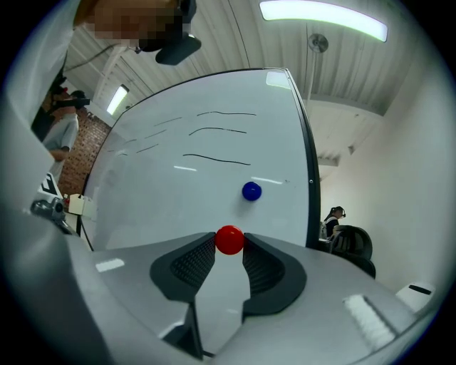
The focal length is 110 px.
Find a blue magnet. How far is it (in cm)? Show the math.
Location: (251, 190)
Edges: (244, 184), (258, 198)
Span in pixels = sqrt((258 - 244)**2 + (198 - 184)**2) = 20 px
Real span ~ 2.8 cm
Distance from the camera = focal length * real span / span in pixels = 110 * 2.8 / 20 = 15.4 cm
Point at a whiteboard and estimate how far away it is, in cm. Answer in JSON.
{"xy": [178, 192], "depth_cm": 18.4}
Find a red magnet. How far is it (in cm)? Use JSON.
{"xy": [230, 241], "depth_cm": 9.7}
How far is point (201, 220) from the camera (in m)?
0.157
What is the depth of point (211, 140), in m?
0.208
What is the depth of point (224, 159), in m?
0.184
